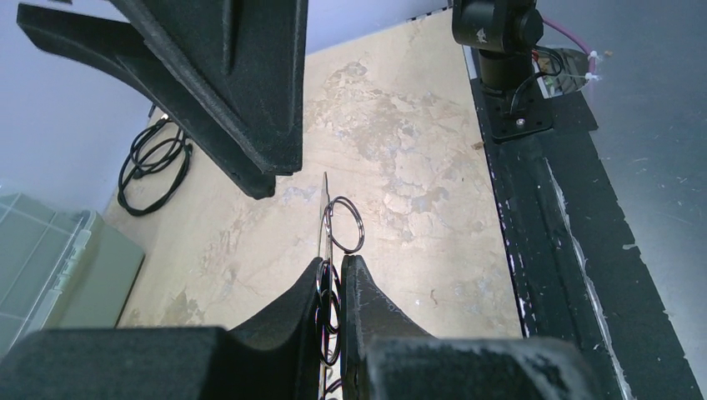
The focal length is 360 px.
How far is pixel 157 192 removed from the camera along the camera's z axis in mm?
664

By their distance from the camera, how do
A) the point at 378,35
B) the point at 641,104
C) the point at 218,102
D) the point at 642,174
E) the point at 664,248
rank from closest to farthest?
1. the point at 218,102
2. the point at 664,248
3. the point at 642,174
4. the point at 641,104
5. the point at 378,35

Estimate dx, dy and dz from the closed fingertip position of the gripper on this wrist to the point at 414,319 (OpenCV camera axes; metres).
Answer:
(0.066, 0.097, 0.224)

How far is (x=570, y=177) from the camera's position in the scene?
385 mm

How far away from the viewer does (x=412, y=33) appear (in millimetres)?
640

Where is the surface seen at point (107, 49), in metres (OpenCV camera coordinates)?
(-0.098, -0.060, 0.139)

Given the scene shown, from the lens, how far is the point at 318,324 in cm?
8.7

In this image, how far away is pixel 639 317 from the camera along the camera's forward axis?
0.299 meters

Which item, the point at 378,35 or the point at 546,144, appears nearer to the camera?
the point at 546,144

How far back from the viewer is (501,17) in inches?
14.10

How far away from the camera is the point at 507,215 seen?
1.294ft

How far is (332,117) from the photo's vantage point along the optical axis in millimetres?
594

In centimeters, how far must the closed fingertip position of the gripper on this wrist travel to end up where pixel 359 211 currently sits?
32.4

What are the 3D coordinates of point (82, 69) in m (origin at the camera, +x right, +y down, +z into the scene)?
(-0.573, -0.276, 0.733)

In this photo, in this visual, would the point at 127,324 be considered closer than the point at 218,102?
No

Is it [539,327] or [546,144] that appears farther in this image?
[546,144]

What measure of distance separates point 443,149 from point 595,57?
0.223m

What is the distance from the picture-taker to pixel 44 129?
0.648 meters

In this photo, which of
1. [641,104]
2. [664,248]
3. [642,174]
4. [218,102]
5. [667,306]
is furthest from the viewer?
[641,104]

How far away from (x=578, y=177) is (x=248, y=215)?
438 millimetres

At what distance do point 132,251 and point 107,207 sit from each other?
21.7 cm

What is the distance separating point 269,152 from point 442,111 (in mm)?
443

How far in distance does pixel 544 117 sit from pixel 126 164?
0.774 meters

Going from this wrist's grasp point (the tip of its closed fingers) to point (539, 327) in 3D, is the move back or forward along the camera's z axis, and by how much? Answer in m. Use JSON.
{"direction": "forward", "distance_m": 0.178}

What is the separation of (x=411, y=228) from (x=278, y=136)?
1.096 ft

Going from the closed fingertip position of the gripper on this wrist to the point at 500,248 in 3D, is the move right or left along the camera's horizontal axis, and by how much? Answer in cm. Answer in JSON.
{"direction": "right", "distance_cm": 15.8}

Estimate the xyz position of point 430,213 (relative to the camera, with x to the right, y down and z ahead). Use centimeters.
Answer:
(8.6, 1.3, 43.2)
